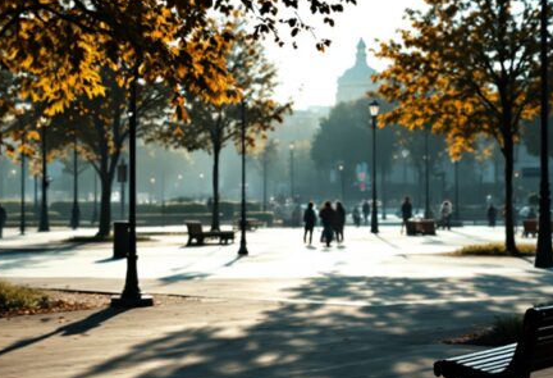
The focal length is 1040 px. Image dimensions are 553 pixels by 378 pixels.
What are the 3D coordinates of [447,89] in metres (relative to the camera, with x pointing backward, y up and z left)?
(-32.70, 3.15, -5.38)

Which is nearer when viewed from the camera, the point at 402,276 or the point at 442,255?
the point at 402,276

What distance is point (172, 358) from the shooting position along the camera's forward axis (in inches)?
444

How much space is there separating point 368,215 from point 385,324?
216 ft

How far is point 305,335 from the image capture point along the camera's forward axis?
520 inches

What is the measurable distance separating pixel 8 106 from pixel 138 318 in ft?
11.9

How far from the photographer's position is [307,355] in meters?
11.4

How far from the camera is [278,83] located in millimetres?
51203

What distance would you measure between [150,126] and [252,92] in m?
6.33

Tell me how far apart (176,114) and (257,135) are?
1506 inches

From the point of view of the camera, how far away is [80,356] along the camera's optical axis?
11527 mm

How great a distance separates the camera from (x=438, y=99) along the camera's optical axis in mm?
32888

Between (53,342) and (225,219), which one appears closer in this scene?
(53,342)

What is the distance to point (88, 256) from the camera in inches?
1269

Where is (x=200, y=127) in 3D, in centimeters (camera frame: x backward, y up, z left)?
(-5073, 301, 373)

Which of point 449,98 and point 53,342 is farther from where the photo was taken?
point 449,98

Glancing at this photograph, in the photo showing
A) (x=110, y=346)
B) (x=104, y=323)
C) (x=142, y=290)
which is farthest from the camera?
(x=142, y=290)

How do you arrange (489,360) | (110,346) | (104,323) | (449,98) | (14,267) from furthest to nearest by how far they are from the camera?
(449,98) → (14,267) → (104,323) → (110,346) → (489,360)

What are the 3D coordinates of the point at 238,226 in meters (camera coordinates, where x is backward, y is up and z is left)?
(-60.95, -2.18, 2.22)

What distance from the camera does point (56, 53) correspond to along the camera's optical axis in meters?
14.4

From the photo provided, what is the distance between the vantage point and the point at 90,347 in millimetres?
12284

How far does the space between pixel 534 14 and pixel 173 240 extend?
2004 centimetres

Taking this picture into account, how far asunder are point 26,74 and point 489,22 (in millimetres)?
18349
